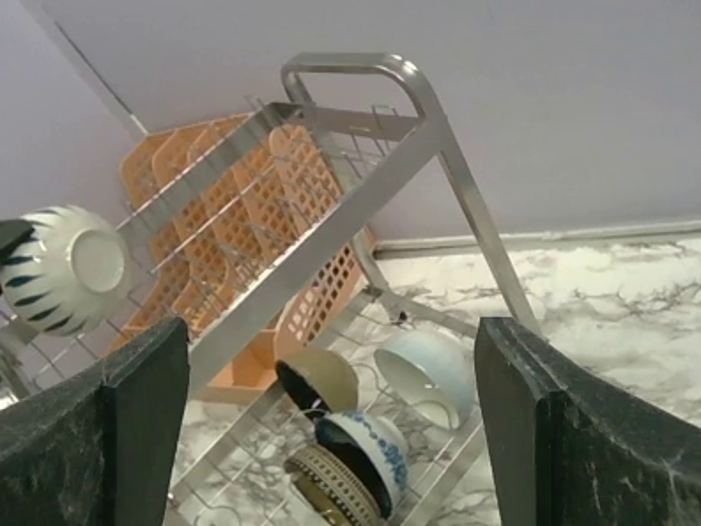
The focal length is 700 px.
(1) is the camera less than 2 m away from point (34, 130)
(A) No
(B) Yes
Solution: (B) Yes
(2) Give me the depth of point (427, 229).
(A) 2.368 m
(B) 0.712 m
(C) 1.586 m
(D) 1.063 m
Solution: (D) 1.063 m
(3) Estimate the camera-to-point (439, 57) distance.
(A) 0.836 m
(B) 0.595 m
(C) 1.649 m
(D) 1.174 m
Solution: (A) 0.836 m
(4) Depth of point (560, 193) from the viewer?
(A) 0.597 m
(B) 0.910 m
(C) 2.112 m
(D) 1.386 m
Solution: (B) 0.910 m
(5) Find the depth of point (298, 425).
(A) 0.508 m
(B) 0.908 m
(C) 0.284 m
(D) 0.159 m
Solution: (B) 0.908 m
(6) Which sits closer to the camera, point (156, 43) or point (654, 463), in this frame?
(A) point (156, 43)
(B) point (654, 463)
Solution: (B) point (654, 463)
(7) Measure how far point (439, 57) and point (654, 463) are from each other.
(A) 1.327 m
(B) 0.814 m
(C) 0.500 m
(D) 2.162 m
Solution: (B) 0.814 m
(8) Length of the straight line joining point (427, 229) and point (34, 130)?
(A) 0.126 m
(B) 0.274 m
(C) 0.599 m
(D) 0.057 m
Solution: (C) 0.599 m
